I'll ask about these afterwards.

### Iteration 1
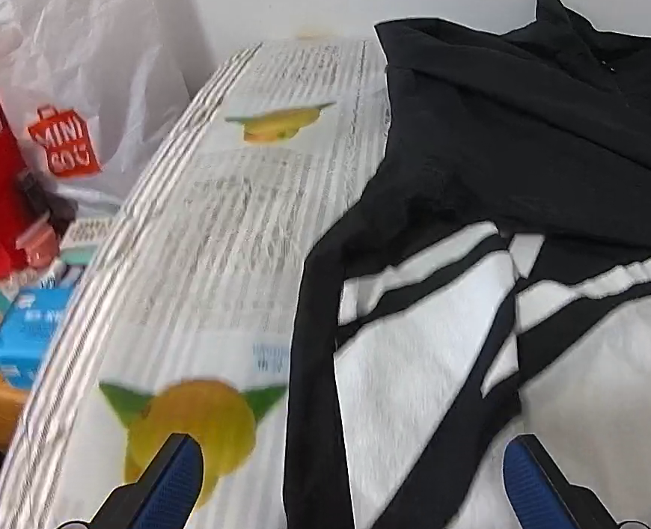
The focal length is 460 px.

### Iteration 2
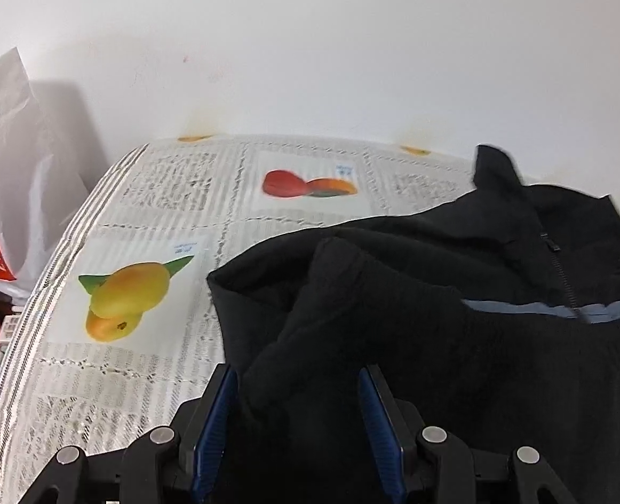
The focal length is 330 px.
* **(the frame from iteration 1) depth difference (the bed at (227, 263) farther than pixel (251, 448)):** 7.4 cm
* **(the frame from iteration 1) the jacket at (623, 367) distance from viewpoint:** 16.7 cm
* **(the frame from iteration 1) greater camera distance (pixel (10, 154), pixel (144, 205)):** pixel (10, 154)
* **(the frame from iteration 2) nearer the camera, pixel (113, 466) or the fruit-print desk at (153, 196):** pixel (113, 466)
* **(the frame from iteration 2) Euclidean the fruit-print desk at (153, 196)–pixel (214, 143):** 10.3 cm
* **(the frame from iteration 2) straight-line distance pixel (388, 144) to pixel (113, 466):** 38.4 cm
